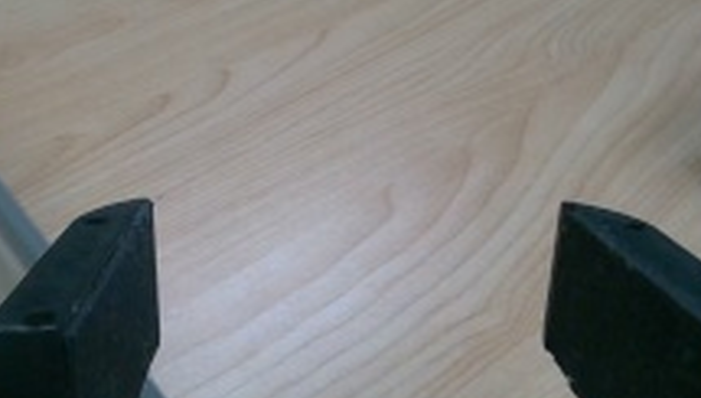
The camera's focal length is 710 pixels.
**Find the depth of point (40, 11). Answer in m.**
0.333 m

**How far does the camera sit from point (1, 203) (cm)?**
15.5 cm

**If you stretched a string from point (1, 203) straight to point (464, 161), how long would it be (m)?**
0.218 m

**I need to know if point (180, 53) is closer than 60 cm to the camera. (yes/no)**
Yes

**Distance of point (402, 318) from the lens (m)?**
0.268 m

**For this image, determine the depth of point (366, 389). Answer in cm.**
24.6 cm

